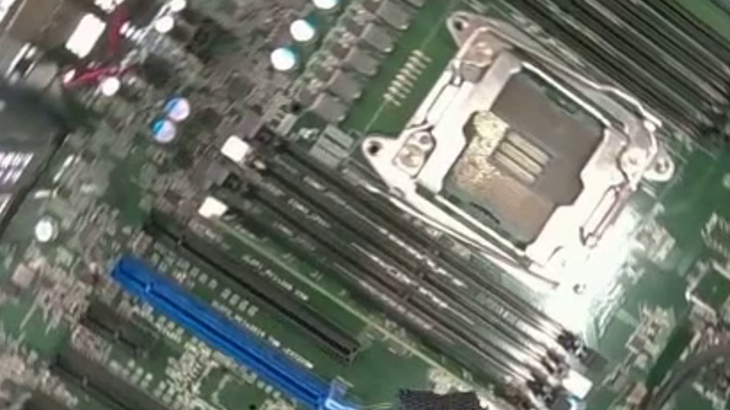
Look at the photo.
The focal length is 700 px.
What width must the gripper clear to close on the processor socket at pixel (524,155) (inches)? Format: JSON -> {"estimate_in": 3}
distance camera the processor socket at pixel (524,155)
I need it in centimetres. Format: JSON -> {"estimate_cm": 26}
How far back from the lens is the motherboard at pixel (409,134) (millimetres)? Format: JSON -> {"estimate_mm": 257}
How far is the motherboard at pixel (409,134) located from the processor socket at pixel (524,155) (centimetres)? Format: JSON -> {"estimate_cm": 4}
